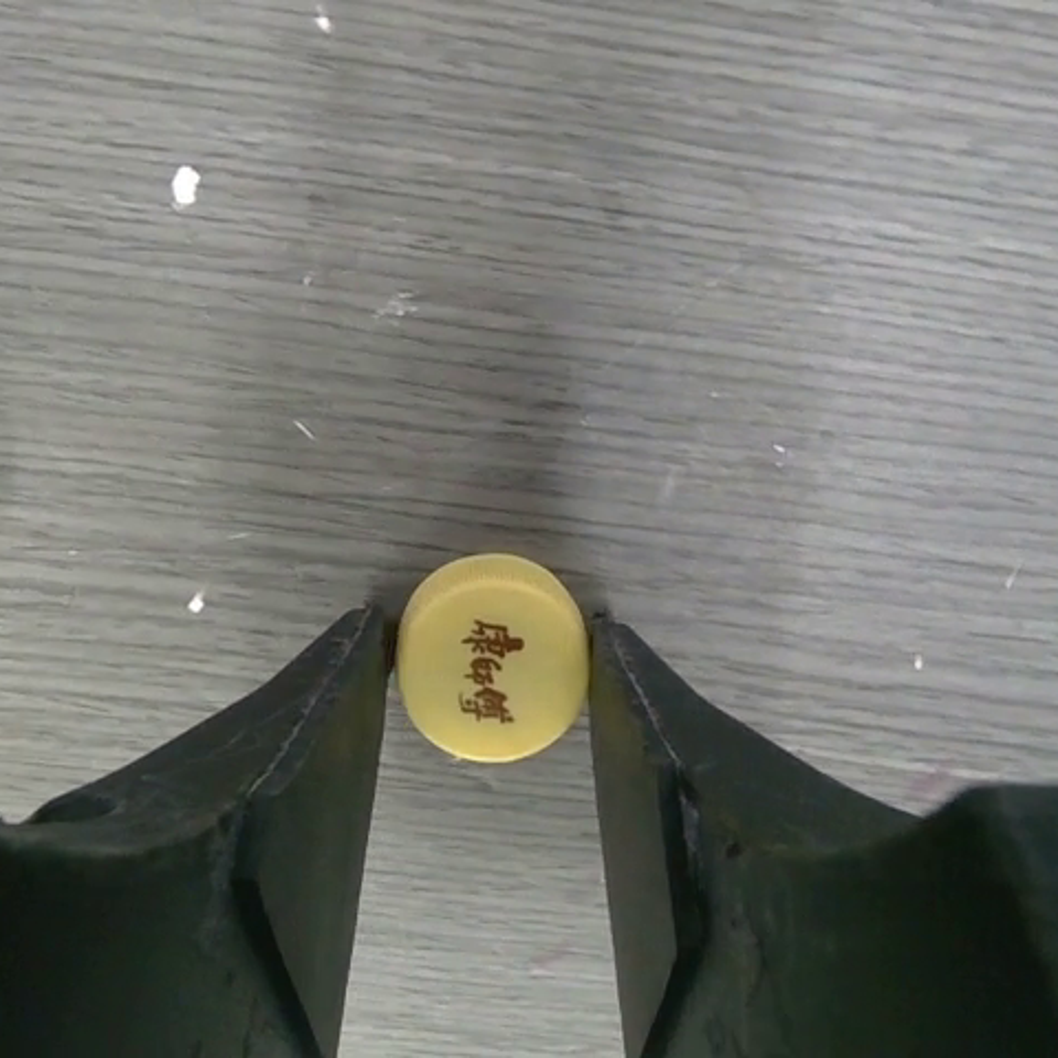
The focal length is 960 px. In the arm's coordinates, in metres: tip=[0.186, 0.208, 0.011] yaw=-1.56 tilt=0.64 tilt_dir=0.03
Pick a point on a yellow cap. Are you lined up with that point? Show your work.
Yellow cap: pixel (492, 629)
Going straight down, the gripper lands at: (481, 639)
Error right in the image ≈ 0.002 m
Error up in the image ≈ 0.006 m
Image right, in the arm's axes = (cos(yaw), sin(yaw)) = (cos(-1.56), sin(-1.56)) = (0.011, -1.000)
Image up, in the arm's axes = (-sin(yaw), cos(yaw)) = (1.000, 0.011)
Move = error right × image right + error up × image up = 0.002 × (0.011, -1.000) + 0.006 × (1.000, 0.011) = (0.006, -0.002) m
Target = tip + move = (0.186, 0.208) + (0.006, -0.002) = (0.192, 0.206) m
Distance to move = √(0.006² + (-0.002)²) = 0.006 m
Lined up (within 0.02 m)? 0.006 < 0.02, so yes
